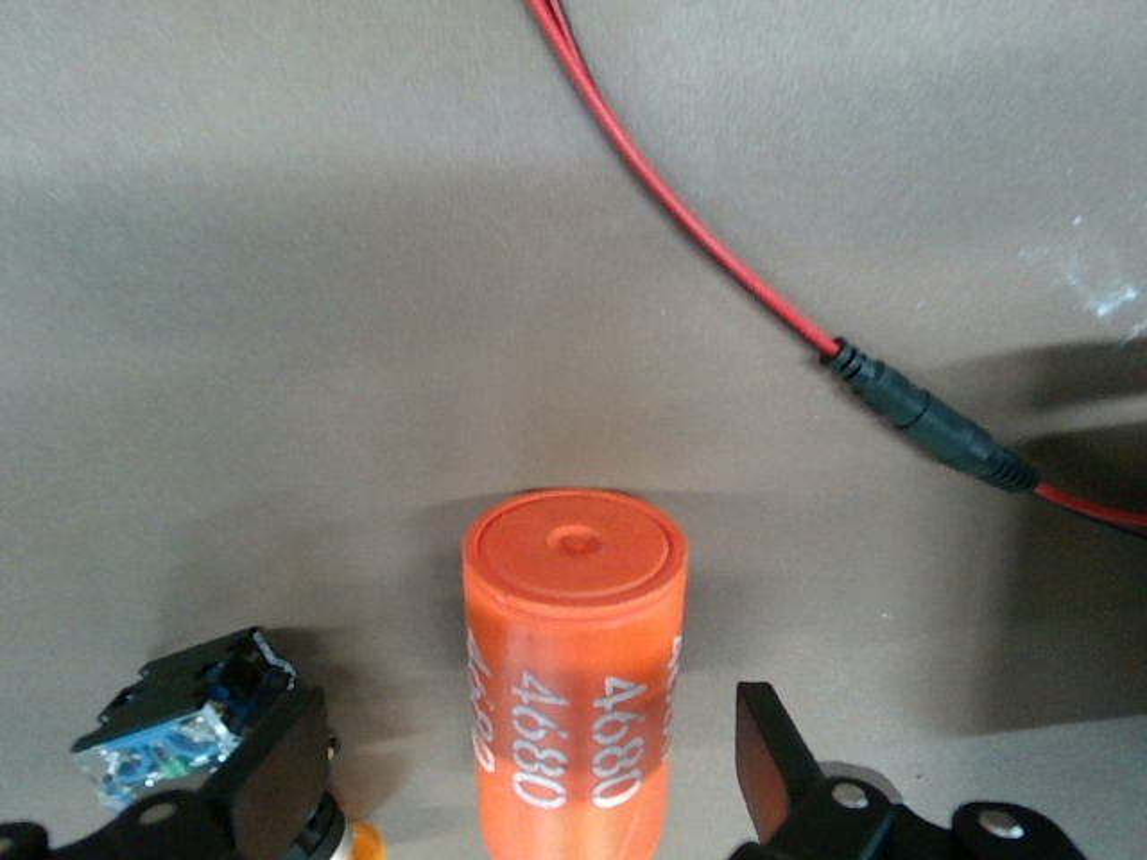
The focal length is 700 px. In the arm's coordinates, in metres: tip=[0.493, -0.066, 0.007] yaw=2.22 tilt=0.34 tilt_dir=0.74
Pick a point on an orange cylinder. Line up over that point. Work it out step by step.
Orange cylinder: pixel (574, 701)
Spot straight below the gripper: (535, 700)
Error right in the picture ≈ 0.009 m
Error up in the picture ≈ 0.025 m
Picture right, in the arm's axes = (cos(yaw), sin(yaw)) = (cos(2.22), sin(2.22)) = (-0.605, 0.797)
Picture up, in the arm's axes = (-sin(yaw), cos(yaw)) = (-0.797, -0.605)
Move = error right × picture right + error up × picture up = 0.009 × (-0.605, 0.797) + 0.025 × (-0.797, -0.605) = (-0.025, -0.008) m
Target = tip + move = (0.493, -0.066) + (-0.025, -0.008) = (0.468, -0.074) m
Length of the move = √((-0.025)² + (-0.008)²) = 0.026 m
Lined up before the move (within 0.02 m)? 0.026 ≥ 0.02, so no
